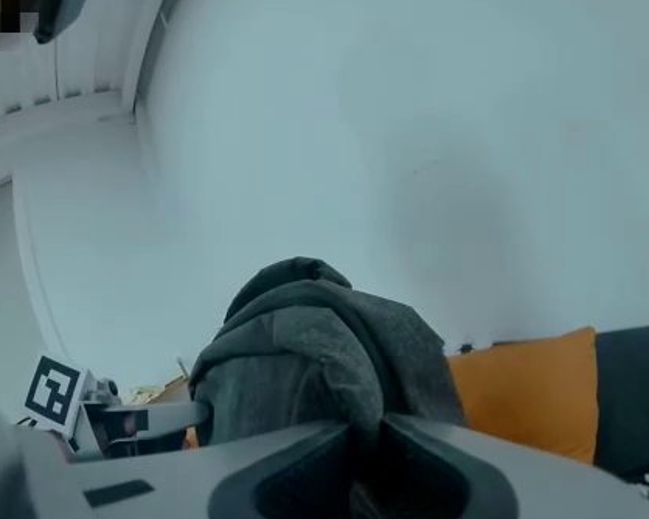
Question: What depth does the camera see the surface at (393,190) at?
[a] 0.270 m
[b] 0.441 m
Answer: b

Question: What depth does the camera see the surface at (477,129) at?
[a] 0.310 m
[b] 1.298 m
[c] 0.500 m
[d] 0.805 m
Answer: a

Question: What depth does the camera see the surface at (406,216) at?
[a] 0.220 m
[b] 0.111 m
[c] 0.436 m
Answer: c

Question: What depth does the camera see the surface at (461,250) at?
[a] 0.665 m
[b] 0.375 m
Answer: b

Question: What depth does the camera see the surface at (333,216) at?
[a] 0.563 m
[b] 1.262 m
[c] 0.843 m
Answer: a

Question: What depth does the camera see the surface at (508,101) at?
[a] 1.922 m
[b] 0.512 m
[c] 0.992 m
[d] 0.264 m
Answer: d

